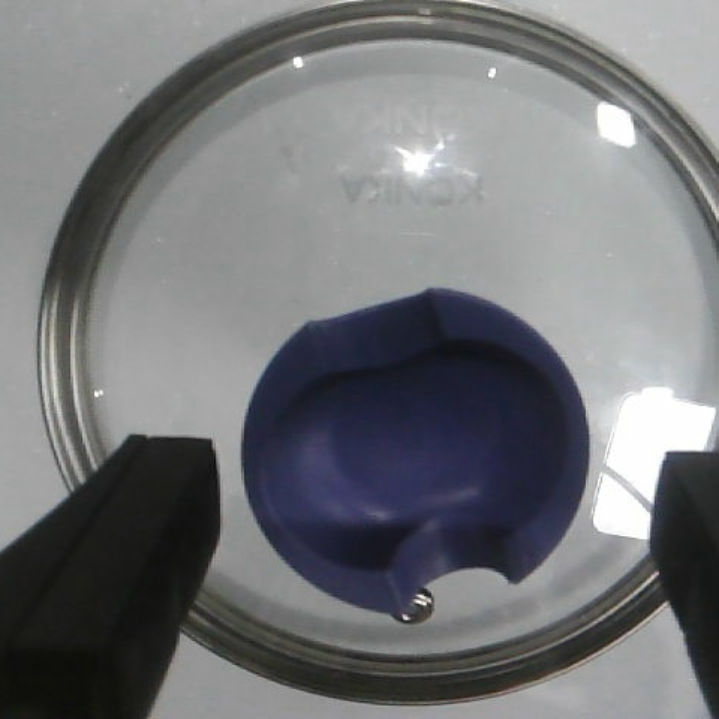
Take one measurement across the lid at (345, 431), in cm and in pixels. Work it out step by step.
True size ≈ 17.5 cm
Endpoints: (206, 644), (596, 48)
Size in the image = √((596 − 206)² + (644 − 48)²) = 712 px
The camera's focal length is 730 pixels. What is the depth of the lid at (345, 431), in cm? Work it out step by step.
Depth = focal length × true size / size in the image = 730 × 17.5 / 712 = 17.9 cm
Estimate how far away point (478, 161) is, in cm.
17.8
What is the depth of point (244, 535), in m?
0.193
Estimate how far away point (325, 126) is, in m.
0.175
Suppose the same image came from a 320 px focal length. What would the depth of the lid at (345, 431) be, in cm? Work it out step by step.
Depth = focal length × true size / size in the image = 320 × 17.5 / 712 = 7.9 cm
